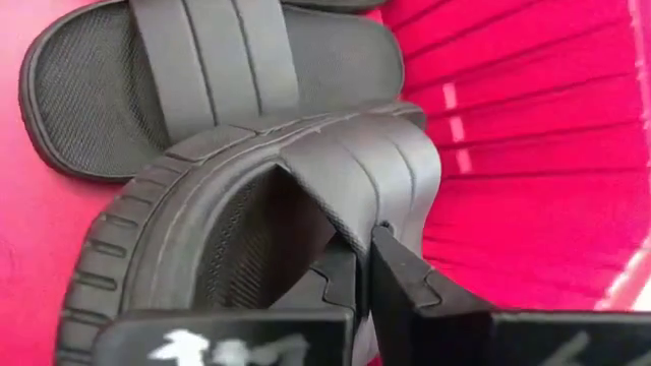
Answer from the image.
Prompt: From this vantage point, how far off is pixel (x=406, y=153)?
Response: 129 mm

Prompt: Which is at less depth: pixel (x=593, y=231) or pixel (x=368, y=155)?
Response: Pixel (x=368, y=155)

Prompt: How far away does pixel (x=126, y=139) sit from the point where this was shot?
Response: 190 mm

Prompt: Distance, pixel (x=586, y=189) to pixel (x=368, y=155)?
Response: 217 mm

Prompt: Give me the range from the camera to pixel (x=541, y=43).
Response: 239 mm

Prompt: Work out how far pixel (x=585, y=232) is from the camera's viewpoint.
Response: 238 mm

